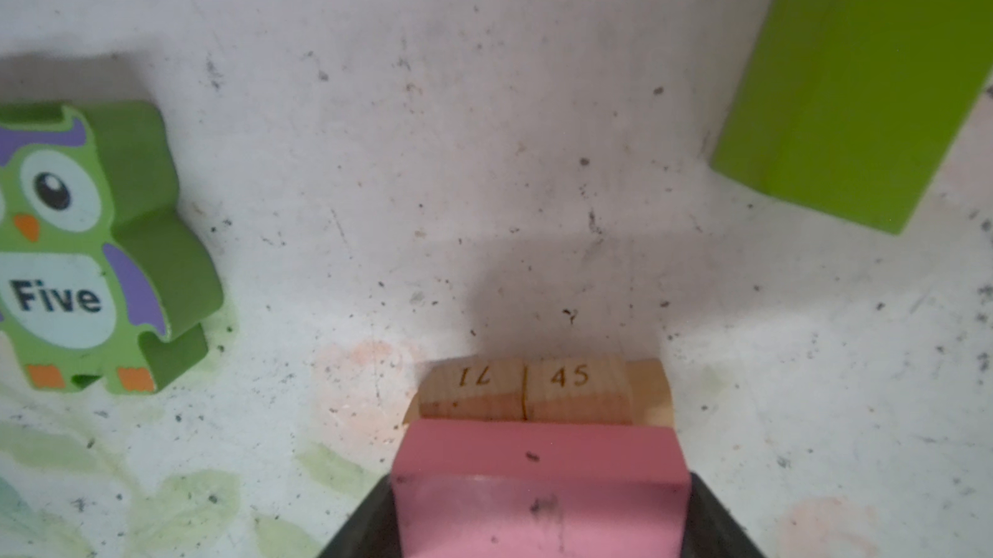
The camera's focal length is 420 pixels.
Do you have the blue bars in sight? No
